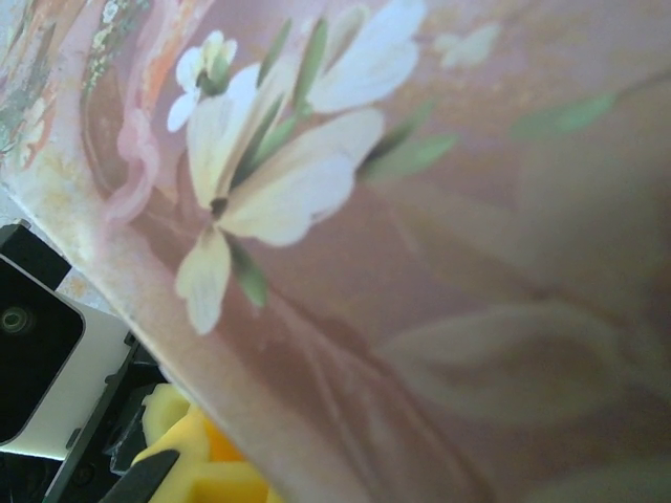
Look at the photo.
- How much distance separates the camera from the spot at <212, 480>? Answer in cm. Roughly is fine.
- 6 centimeters
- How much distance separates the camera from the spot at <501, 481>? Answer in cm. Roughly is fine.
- 5 centimeters
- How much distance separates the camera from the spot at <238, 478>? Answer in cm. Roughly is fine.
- 6 centimeters
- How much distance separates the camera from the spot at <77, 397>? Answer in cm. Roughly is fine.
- 14 centimeters
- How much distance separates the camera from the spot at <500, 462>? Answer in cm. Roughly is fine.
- 5 centimeters
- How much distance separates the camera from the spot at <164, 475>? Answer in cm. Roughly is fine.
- 6 centimeters
